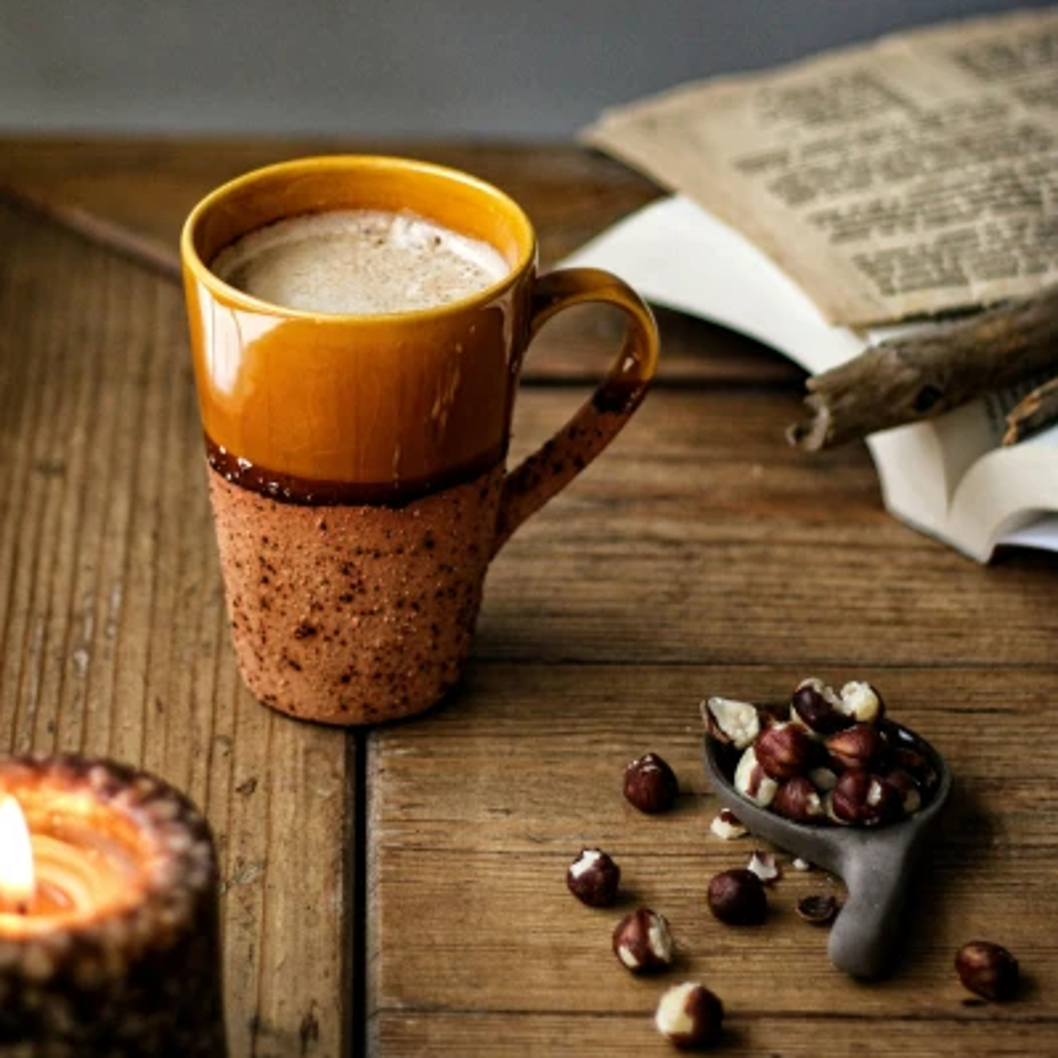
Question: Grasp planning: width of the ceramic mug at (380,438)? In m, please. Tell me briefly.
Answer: Roughly 0.093 m.

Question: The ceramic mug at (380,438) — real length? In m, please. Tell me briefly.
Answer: Looks like 0.133 m.

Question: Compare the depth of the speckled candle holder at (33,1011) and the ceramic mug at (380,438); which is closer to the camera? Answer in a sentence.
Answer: That would be the speckled candle holder.

